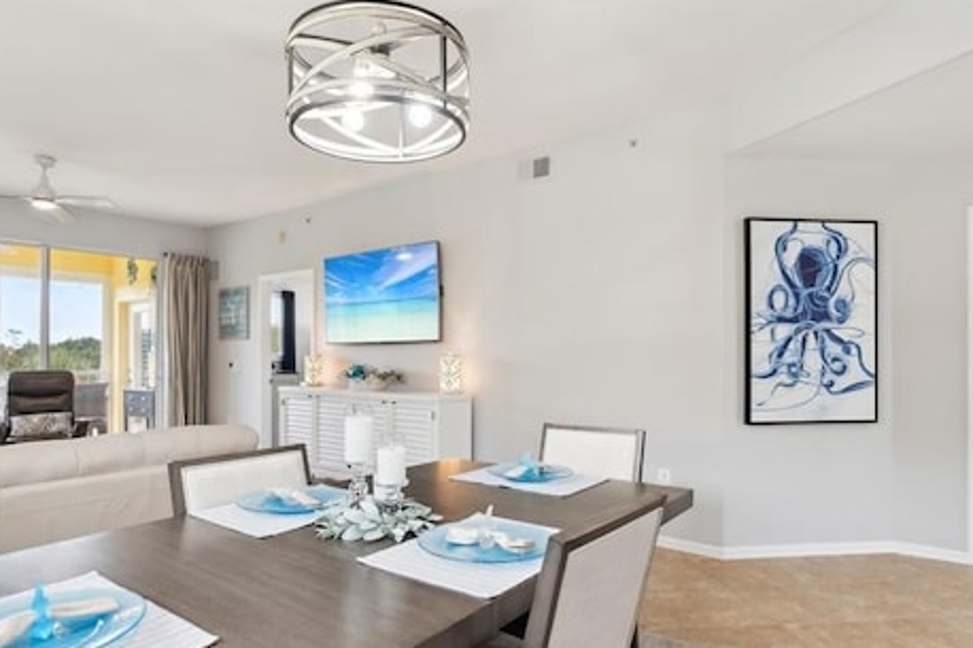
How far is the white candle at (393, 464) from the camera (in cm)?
172.8
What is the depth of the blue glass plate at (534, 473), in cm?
228.9
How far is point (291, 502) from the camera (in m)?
1.788
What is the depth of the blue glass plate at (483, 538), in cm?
143.5
